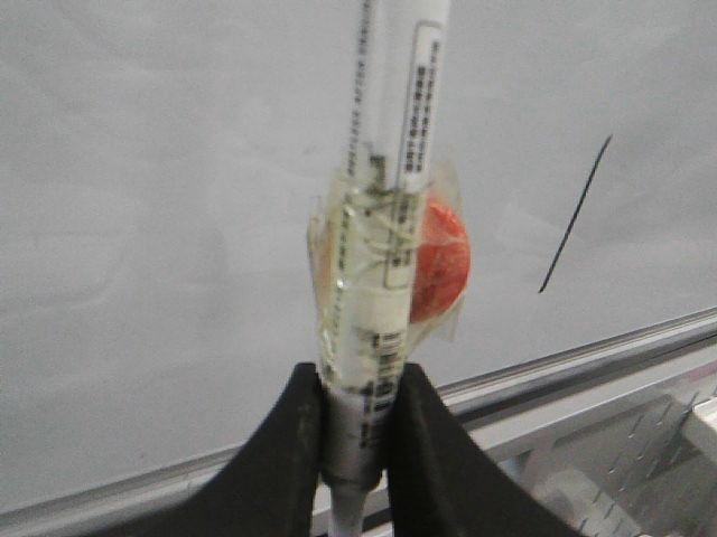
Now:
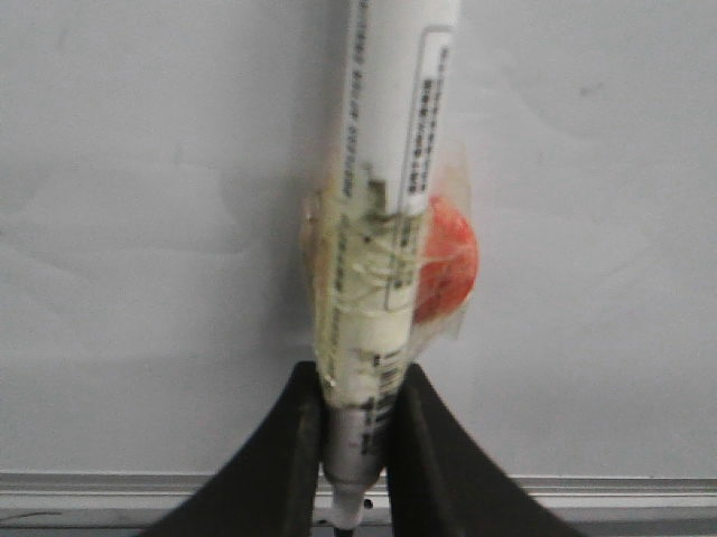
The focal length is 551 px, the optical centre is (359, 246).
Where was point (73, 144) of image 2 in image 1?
out of view
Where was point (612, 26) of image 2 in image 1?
[336, 83]
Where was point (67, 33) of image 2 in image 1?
out of view
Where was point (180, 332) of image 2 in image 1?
[62, 359]
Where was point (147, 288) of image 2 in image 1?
[27, 327]
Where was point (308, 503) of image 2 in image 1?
on the gripper
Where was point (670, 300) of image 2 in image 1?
hidden
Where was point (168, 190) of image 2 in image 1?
[37, 242]
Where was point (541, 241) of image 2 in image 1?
hidden
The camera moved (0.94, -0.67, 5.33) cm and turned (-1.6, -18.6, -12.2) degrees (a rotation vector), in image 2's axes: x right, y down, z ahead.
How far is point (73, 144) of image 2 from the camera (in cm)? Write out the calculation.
Match in image 1: out of view, so can't triangulate
Estimated depth ≈ 11.8 cm
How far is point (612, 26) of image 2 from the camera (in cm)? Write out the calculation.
Match in image 1: (336, 83)
Lens distortion: small
Corrected for the turn = (336, 83) rotated by (1.6, 18.6, 12.2) degrees = (558, 76)
Shift in x = 558 - 612 = -54 px
Pixels from centre = 558 - 359 = 199 px
Depth = (focal length * move right - pixels from centre * move ahead) / shift = (551 * 0.94 - 199 * 5.33) / (-54) = (517.94 - 1060.67) / (-54) = -542.73 / (-54) = 10.1 cm
